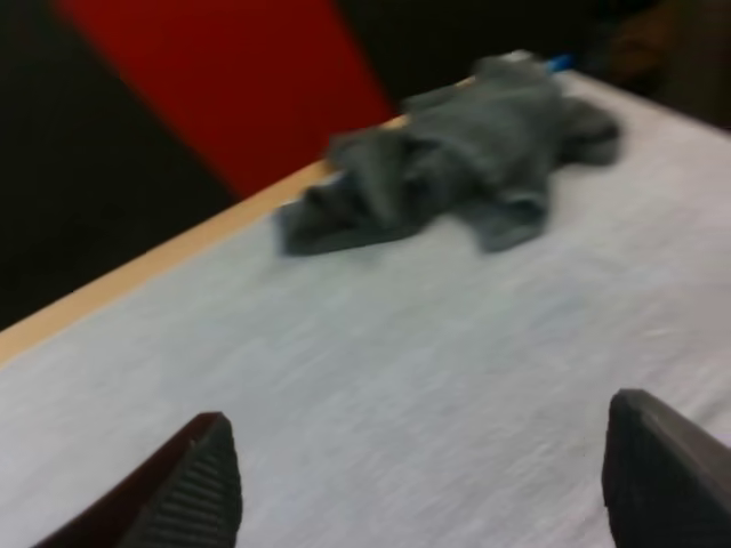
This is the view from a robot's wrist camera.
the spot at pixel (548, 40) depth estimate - 1268 mm
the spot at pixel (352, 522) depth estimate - 445 mm
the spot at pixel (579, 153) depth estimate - 676 mm
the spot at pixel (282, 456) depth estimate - 483 mm
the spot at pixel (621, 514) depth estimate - 96 mm
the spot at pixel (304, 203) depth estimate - 621 mm
